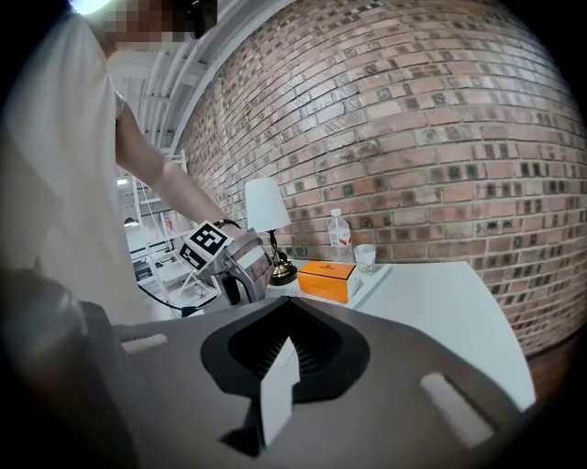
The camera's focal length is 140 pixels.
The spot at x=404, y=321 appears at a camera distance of 23.1 cm.
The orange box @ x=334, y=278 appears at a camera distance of 35.2 cm.
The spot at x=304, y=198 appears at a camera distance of 61.9 cm.
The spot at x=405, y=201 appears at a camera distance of 38.1 cm.
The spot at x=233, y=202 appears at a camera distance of 99.0 cm.
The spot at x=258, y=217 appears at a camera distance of 48.9 cm.
